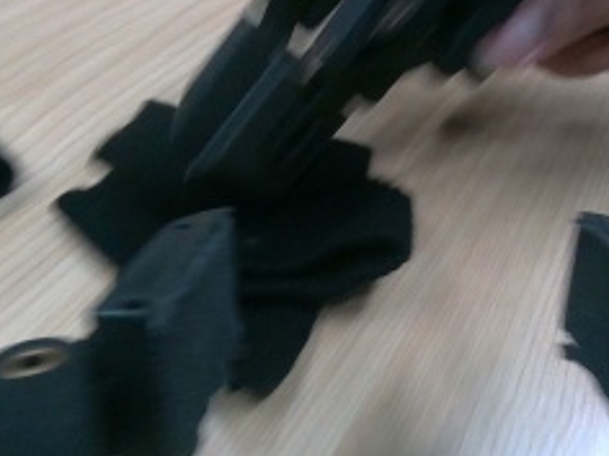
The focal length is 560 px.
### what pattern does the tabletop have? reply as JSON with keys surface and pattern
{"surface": "tabletop", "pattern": "wood grain"}

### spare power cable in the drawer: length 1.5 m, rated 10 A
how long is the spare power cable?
1.5 m long

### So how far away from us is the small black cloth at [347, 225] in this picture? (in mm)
179 mm.

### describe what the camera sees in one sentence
A blurry close-up of dark gripper parts over a crumpled piece of black fabric on a light wood-grain surface, with part of a hand at the top right.

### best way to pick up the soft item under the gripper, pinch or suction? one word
Pinch

